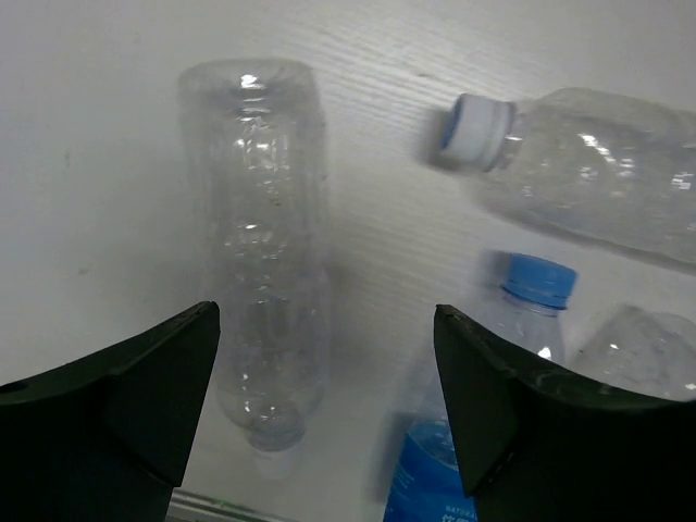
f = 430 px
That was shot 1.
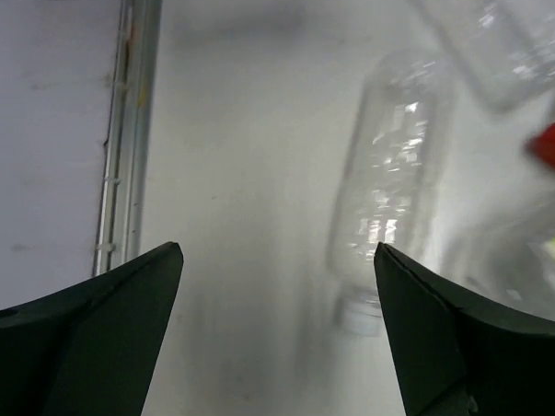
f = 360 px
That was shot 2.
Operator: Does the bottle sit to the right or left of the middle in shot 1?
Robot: right
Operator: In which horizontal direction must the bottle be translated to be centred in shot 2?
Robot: left
